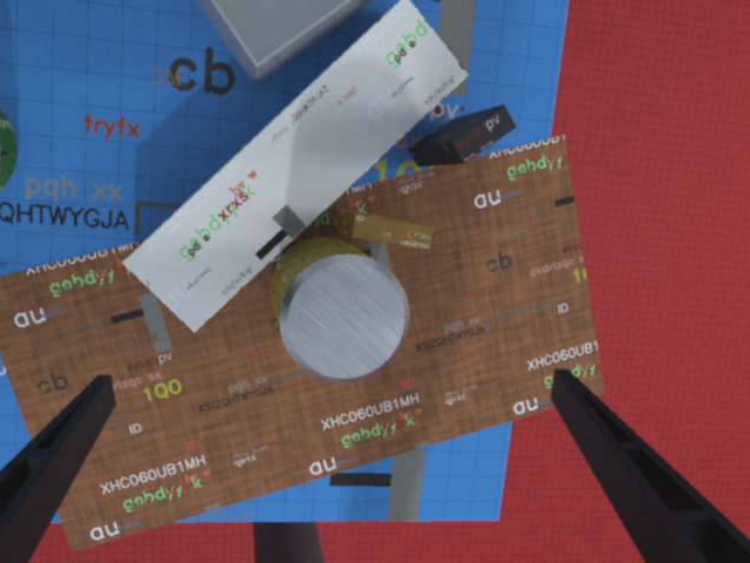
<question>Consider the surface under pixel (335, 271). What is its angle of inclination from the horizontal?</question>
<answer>about 0°</answer>
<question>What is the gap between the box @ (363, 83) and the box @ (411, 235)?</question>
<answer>about 1.1 cm</answer>
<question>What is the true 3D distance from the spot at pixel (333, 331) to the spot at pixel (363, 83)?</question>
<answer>about 15.9 cm</answer>
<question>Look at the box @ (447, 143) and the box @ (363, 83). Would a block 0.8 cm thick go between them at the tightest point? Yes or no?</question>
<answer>yes</answer>
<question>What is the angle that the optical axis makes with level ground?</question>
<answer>about 74°</answer>
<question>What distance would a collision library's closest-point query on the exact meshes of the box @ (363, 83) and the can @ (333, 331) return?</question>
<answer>about 0.8 cm</answer>
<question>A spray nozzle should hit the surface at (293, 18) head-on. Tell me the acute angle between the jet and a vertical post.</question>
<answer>about 0°</answer>
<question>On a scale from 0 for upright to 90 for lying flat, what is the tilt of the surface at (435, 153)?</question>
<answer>about 0°</answer>
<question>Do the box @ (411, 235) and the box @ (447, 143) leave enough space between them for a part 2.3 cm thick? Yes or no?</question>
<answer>yes</answer>
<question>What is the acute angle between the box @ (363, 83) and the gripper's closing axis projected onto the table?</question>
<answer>about 42°</answer>
